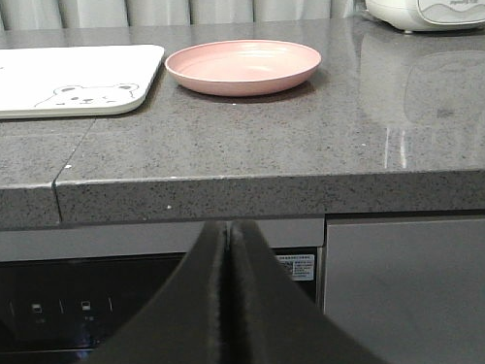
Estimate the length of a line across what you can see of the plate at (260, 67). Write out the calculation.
Actual size: about 18.9 cm
Edge pixels: (167, 67), (315, 67)
Size in the image = 315 - 167 = 148 px
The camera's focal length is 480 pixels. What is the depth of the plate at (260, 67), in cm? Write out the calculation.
Depth = focal length * actual size / size in the image = 480 * 18.9 / 148 = 61.3 cm
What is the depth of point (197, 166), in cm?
41.4
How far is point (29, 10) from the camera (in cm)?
98.9
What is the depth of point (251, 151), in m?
0.435
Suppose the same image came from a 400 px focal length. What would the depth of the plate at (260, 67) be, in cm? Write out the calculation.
Depth = focal length * actual size / size in the image = 400 * 18.9 / 148 = 51.1 cm
